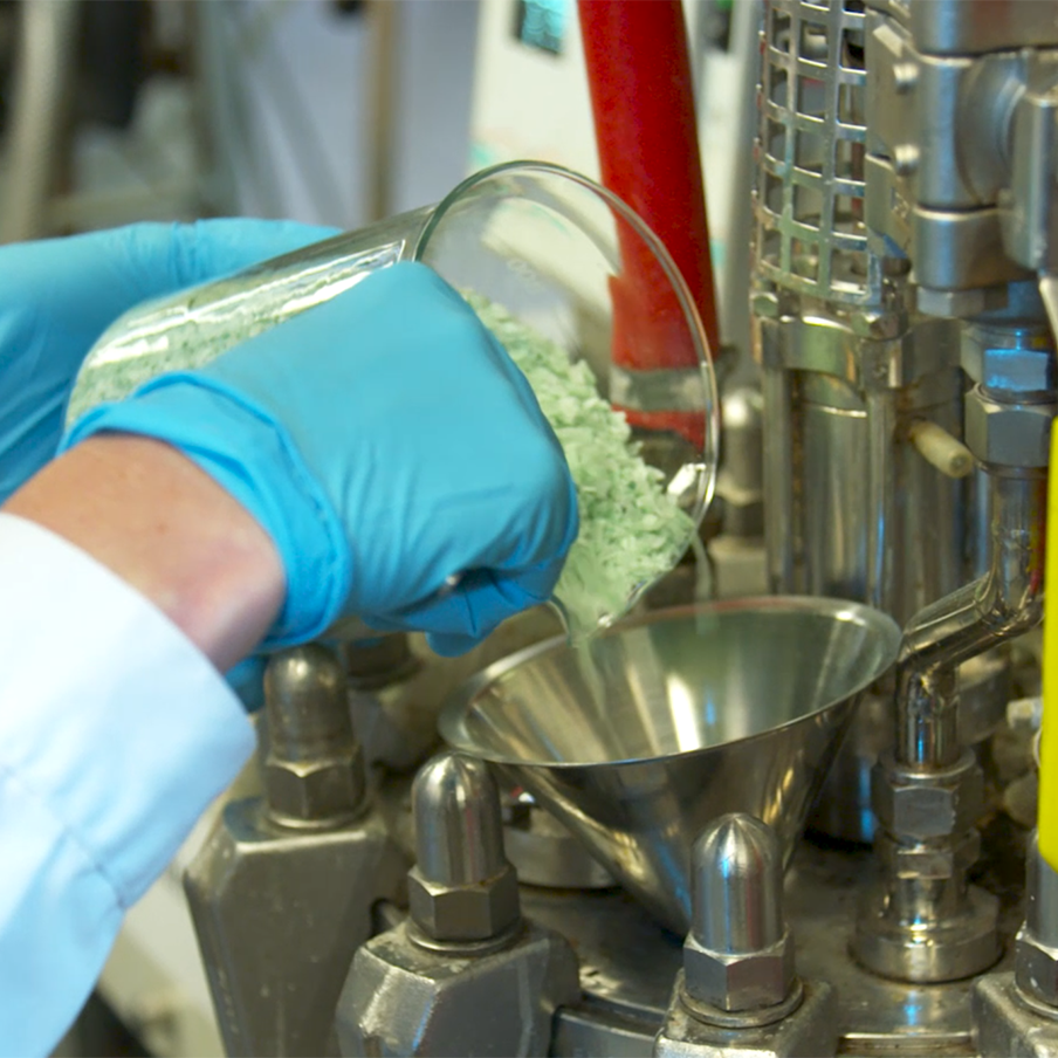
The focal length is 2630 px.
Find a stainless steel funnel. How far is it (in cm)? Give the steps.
Location: (677, 727)
Edges: (454, 746), (899, 652)
Span in the image = √((899 - 454)² + (746 - 652)²) = 455 px
Real span ≈ 11.3 cm
Distance = focal length · real span / span in the image = 2630 · 11.3 / 455 = 65.3 cm
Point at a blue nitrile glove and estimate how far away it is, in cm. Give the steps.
Location: (378, 461)
Edges: (165, 376), (561, 558)
Span in the image = √((561 - 165)² + (558 - 376)²) = 436 px
Real span ≈ 9.6 cm
Distance = focal length · real span / span in the image = 2630 · 9.6 / 436 = 57.9 cm
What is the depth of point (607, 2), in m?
0.68
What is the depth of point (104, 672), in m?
0.53
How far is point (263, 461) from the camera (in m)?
0.55
